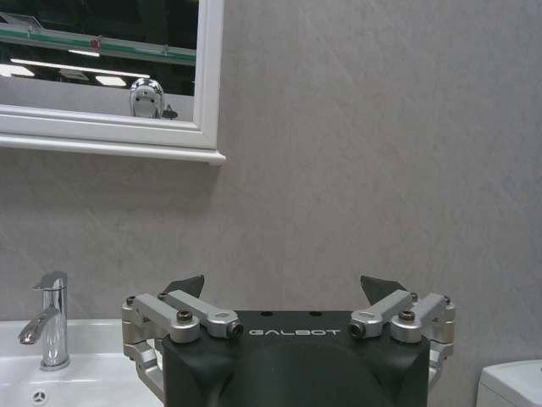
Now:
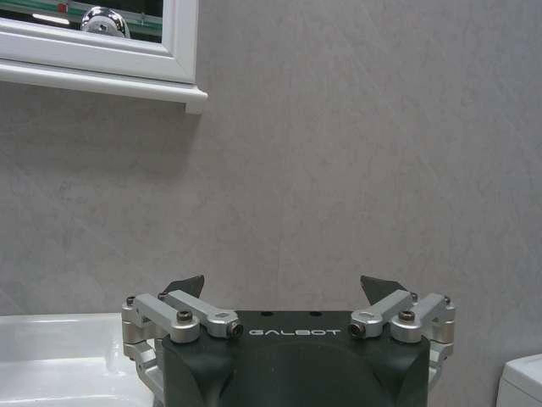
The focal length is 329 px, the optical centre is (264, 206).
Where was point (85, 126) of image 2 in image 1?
[134, 177]
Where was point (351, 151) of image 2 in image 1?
[341, 190]
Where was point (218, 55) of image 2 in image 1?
[233, 120]
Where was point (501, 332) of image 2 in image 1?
[479, 341]
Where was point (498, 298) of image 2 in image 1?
[474, 311]
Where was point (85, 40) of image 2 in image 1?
[140, 123]
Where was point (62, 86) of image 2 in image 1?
[123, 154]
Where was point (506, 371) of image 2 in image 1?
[483, 376]
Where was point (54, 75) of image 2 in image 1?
[118, 148]
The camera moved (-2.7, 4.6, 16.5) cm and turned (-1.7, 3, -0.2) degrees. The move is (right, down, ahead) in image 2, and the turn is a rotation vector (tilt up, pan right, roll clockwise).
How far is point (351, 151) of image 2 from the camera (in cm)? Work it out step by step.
Same point in image 1: (341, 190)
Lens distortion: small
Without the rotation = (341, 190) rotated by (1.7, -3, 0.2) degrees = (323, 181)
Parallax in y = 181 − 151 = 30 px
Pixels from centre = 181 − 206 = -25 px
Depth = (focal length × move down − pixels from centre × move ahead) ÷ parallax = (329 × 4.6 − (-25) × 16.5) ÷ 30 = (1513.4 − (-412.5)) ÷ 30 = 1925.9 ÷ 30 = 64.2 cm
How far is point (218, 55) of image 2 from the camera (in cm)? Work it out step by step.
Same point in image 1: (233, 120)
Lens distortion: small
Without the rotation = (233, 120) rotated by (1.7, -3, 0.2) degrees = (216, 109)
Parallax in y = 109 − 55 = 54 px
Pixels from centre = 109 − 206 = -97 px
Depth = (focal length × move down − pixels from centre × move ahead) ÷ parallax = (329 × 4.6 − (-97) × 16.5) ÷ 54 = (1513.4 − (-1600.5)) ÷ 54 = 3113.9 ÷ 54 = 57.7 cm
